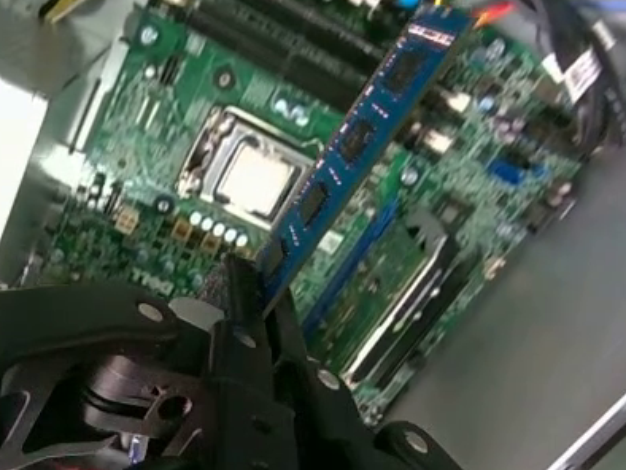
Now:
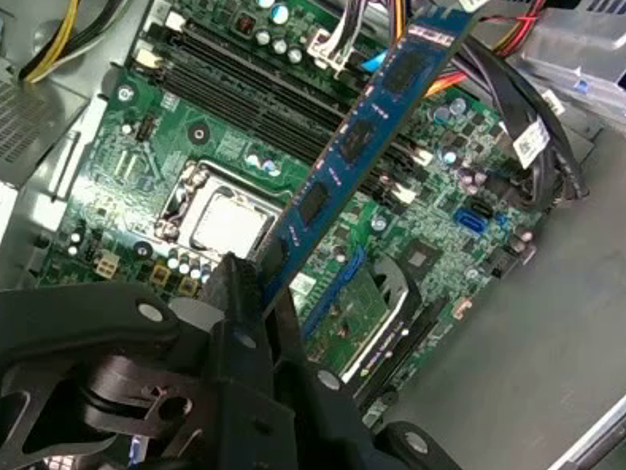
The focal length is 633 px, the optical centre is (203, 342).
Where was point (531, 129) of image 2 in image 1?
[582, 59]
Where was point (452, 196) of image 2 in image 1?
[486, 146]
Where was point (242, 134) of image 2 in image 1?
[270, 78]
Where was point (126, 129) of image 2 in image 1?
[149, 72]
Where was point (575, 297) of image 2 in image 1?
[620, 247]
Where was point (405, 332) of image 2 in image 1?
[435, 292]
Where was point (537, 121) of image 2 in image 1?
[589, 51]
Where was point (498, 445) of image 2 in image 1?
[537, 403]
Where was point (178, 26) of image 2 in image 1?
out of view
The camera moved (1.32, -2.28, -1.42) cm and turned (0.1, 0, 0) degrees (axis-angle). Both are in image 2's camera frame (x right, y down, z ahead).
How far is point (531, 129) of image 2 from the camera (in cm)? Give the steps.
In image 1: (582, 59)
Lens distortion: too large to triangulate
Depth by eye: about 26.2 cm
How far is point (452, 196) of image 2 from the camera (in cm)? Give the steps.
In image 1: (486, 146)
Lens distortion: small
With the camera's turn undone = (486, 146) rotated by (-0.1, 0, 0) degrees = (486, 147)
Parallax in y = 147 - 196 = -49 px
Pixels from centre = 147 - 342 = -195 px
Depth = (focal length * move down - pixels from centre * move ahead) / parallax = (633 * (-2.28) - (-195) * (-1.42)) / (-49) = (-1443.24 - 276.9) / (-49) = -1720.14 / (-49) = 35.1 cm
